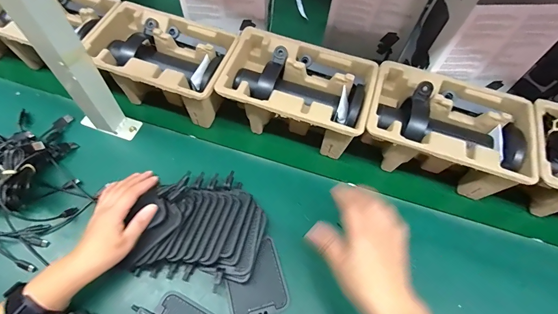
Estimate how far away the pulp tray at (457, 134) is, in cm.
50.0
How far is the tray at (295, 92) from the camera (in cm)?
52.8
